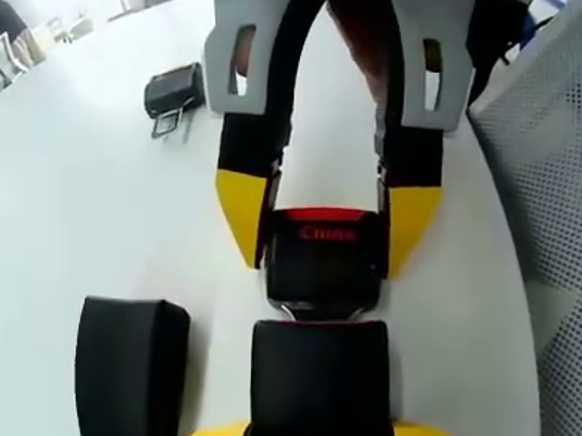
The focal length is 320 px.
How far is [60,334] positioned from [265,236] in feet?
0.46

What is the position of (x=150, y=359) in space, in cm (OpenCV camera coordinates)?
(-5.6, 5.3, 10.6)

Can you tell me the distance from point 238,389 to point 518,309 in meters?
0.14

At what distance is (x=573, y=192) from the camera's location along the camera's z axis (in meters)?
0.13

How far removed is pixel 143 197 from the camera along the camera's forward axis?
0.616 ft

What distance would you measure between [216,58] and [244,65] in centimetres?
1.1

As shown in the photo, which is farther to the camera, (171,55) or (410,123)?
(171,55)

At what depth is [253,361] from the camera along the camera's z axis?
10.1 cm

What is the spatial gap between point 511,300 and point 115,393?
0.19m

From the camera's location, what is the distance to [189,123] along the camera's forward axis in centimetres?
22.3

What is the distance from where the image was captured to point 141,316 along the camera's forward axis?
0.11 meters

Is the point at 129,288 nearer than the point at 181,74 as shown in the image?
Yes

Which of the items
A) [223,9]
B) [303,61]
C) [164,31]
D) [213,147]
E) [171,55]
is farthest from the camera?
[164,31]

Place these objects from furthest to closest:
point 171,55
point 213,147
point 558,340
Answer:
point 171,55, point 213,147, point 558,340

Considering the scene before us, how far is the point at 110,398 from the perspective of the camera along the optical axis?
9.8 cm

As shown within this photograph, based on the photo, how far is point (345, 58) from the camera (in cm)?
25.4

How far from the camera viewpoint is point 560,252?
5.31 inches

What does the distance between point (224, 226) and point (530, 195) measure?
194mm

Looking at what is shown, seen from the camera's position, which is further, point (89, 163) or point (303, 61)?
point (303, 61)

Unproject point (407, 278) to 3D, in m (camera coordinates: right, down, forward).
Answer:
(0.055, 0.028, 0.141)

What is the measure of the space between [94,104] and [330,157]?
0.27m

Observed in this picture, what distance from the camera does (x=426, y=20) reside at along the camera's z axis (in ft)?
0.30

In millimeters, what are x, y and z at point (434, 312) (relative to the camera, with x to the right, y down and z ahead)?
(66, 42, 130)
